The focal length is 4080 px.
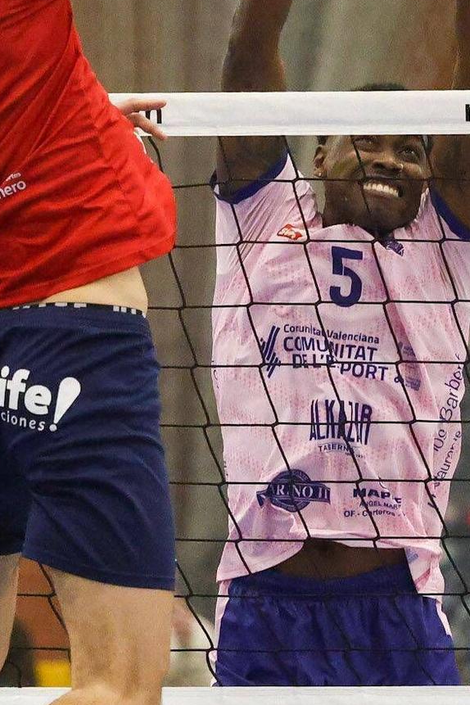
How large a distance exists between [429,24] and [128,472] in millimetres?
13740

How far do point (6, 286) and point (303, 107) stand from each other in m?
1.43

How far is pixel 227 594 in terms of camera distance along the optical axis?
8.64 meters

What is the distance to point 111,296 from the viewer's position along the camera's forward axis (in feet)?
22.6

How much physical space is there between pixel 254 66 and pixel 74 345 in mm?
2072

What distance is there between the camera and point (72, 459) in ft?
22.0

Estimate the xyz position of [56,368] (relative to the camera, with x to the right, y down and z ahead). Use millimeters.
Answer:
(-295, 26, 6748)

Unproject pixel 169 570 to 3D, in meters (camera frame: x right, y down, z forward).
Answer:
(-0.11, 0.36, 6.76)

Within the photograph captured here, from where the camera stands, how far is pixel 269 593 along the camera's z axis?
8.54 m

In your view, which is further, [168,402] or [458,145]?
[168,402]

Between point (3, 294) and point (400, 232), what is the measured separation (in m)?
2.15

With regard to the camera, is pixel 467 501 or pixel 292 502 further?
pixel 467 501

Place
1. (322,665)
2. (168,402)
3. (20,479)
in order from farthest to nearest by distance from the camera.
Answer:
1. (168,402)
2. (322,665)
3. (20,479)

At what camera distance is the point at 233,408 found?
8.79 meters

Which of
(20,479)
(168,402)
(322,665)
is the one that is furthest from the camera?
(168,402)

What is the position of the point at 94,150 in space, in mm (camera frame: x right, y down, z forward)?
(-239, -344, 6930)

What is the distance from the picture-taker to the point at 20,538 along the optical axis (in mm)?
7252

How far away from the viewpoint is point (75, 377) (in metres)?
6.74

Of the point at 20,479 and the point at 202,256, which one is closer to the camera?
the point at 20,479

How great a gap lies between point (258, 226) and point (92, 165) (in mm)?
2004

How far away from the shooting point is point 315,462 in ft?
28.0

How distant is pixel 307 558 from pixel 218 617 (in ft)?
1.06

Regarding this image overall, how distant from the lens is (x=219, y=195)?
8.86m
